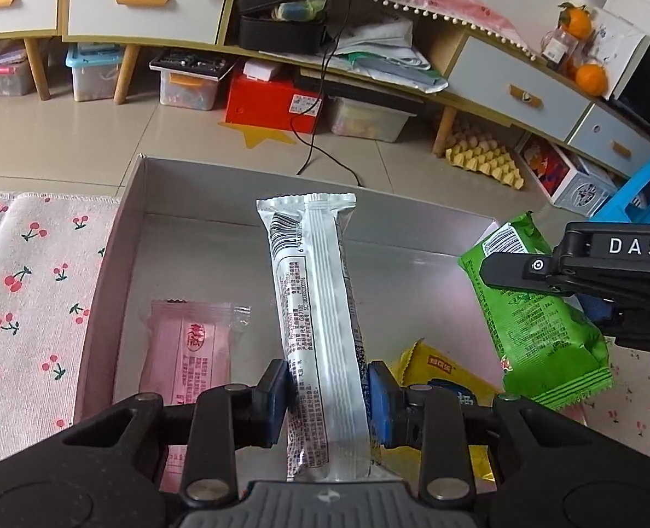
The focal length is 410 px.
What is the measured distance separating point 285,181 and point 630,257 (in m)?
0.186

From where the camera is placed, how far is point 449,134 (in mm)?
1141

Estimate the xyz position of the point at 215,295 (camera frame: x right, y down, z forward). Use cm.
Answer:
(-5.9, 1.7, 21.4)

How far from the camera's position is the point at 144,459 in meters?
0.071

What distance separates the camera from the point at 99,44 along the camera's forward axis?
761 millimetres

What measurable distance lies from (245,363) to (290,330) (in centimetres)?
5.8

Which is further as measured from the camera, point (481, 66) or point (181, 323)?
point (481, 66)

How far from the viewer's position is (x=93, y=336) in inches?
5.25

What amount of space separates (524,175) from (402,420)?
1.367 m

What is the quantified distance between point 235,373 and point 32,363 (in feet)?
0.342

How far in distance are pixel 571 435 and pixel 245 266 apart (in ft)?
0.637

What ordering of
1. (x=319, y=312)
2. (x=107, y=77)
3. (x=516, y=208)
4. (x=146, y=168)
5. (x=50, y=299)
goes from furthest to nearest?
(x=516, y=208), (x=107, y=77), (x=146, y=168), (x=50, y=299), (x=319, y=312)

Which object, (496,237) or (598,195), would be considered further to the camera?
(598,195)

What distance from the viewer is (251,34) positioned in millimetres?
758

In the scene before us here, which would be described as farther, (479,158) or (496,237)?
(479,158)

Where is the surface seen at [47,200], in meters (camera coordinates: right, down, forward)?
(-0.180, -0.042, 0.218)

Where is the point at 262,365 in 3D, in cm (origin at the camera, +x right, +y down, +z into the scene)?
(-3.1, 5.1, 19.8)

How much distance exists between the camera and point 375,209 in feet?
0.861

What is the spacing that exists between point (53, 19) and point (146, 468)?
98.8 cm

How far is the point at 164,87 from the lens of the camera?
857mm

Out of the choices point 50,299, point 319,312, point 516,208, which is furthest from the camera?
point 516,208

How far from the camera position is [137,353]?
175 mm

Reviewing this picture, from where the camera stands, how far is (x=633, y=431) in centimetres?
24.3
